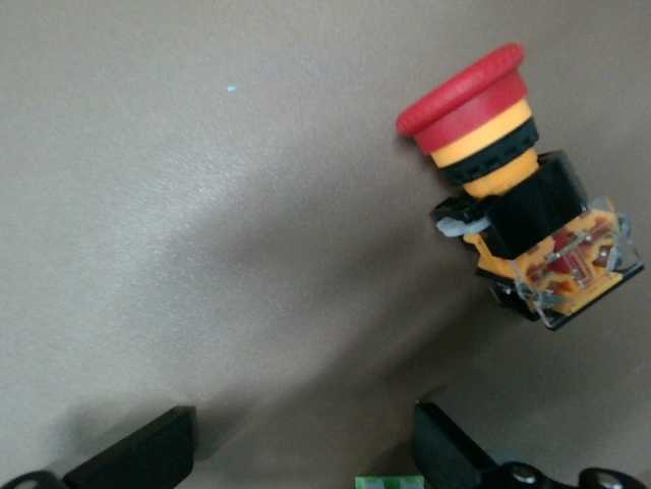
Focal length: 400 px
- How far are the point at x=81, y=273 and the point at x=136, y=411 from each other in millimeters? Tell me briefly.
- Looks like 49 millimeters.
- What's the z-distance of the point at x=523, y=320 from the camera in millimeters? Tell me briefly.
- Looks like 140 millimeters.
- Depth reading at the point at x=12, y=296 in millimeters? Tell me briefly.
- 127 millimeters from the camera.
